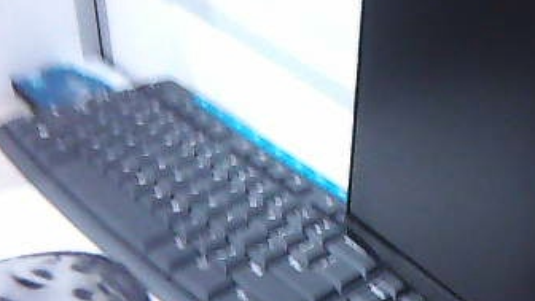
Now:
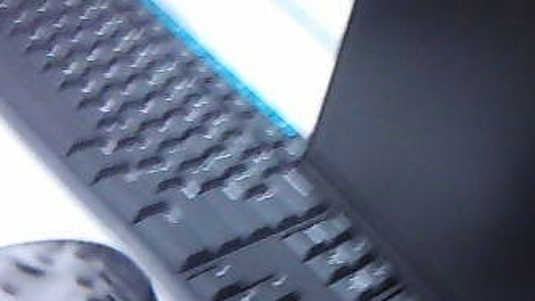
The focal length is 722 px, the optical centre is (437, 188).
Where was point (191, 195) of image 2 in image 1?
[260, 272]
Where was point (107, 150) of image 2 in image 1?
[181, 244]
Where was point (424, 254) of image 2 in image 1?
[469, 287]
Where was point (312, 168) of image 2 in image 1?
[357, 225]
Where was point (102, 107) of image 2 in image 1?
[174, 208]
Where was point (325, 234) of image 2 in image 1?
[390, 289]
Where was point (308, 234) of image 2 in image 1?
[374, 292]
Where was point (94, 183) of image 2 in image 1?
[173, 276]
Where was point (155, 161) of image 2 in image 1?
[225, 247]
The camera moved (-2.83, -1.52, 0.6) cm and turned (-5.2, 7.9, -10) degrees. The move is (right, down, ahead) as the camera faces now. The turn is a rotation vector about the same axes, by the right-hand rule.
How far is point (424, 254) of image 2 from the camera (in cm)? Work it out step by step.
Same point in image 1: (469, 287)
Lens distortion: small
Without the rotation = (469, 287) rotated by (5.2, -7.9, 10) degrees = (358, 217)
Shift in x = 358 - 424 = -66 px
Pixels from centre = 358 - 437 = -79 px
Depth = (focal length × move right - pixels from centre × move ahead) / shift = (722 × (-2.83) - (-79) × 0.6) / (-66) = (-2043.26 - (-47.4)) / (-66) = -1995.86 / (-66) = 30.2 cm
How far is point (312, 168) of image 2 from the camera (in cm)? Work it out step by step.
Same point in image 1: (357, 225)
Lens distortion: small
Without the rotation = (357, 225) rotated by (5.2, -7.9, 10) degrees = (255, 136)
Shift in x = 255 - 312 = -57 px
Pixels from centre = 255 - 437 = -182 px
Depth = (focal length × move right - pixels from centre × move ahead) / shift = (722 × (-2.83) - (-182) × 0.6) / (-57) = (-2043.26 - (-109.2)) / (-57) = -1934.06 / (-57) = 33.9 cm
